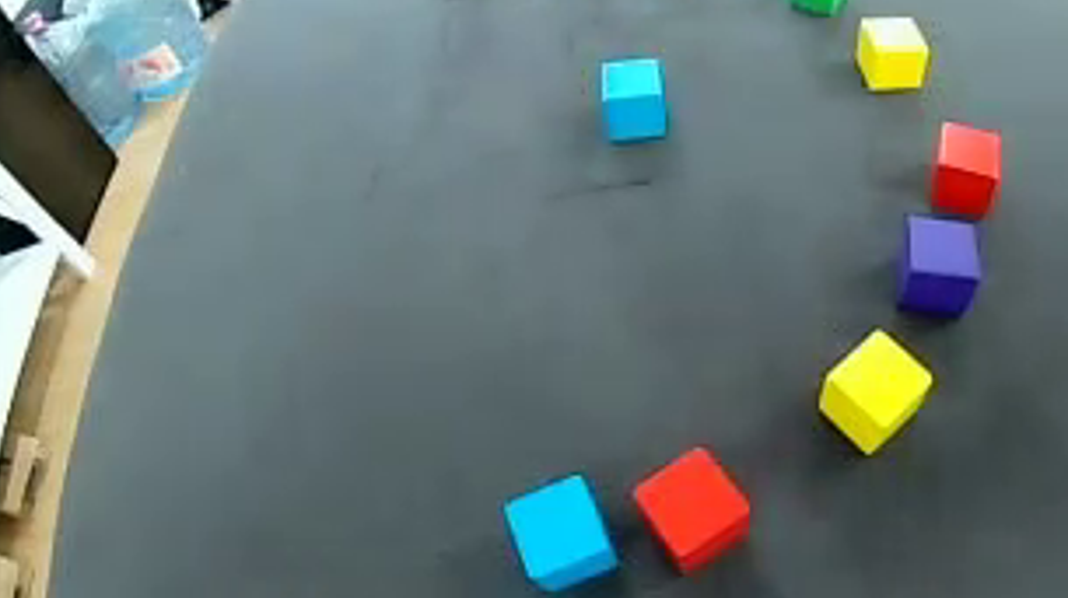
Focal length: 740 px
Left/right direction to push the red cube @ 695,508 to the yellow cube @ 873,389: right.
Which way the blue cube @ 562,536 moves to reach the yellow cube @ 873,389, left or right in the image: right.
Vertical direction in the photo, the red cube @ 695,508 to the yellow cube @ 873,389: up.
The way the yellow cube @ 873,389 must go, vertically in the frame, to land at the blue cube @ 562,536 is down.
